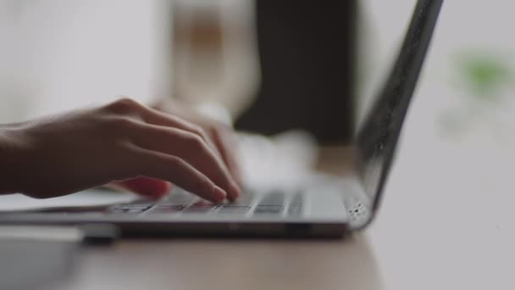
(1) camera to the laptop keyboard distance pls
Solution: ~48.2 cm
